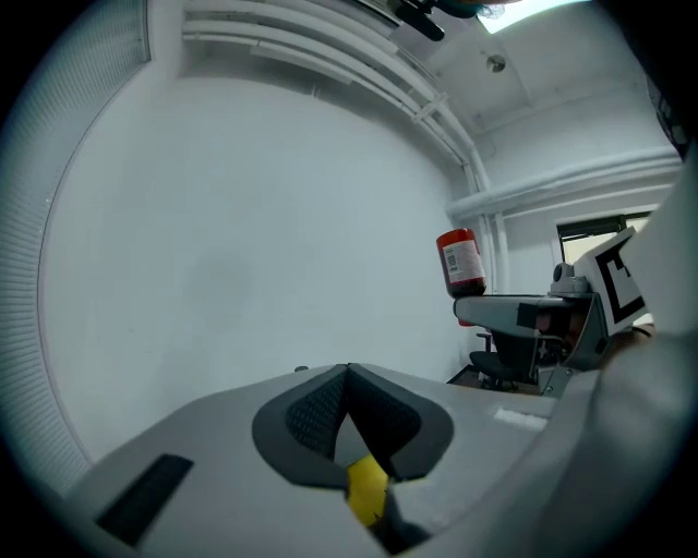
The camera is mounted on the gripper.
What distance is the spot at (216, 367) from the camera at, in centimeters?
55.4 centimeters.
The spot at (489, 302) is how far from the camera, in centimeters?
12.0 centimeters.
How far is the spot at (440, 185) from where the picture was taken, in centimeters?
160.9 centimeters.
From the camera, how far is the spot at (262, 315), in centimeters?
68.9 centimeters.
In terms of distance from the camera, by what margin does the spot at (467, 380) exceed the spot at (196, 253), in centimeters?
100.3 centimeters.
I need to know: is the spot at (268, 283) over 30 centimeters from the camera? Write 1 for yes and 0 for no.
1
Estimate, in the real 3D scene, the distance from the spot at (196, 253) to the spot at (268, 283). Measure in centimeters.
34.8 centimeters.
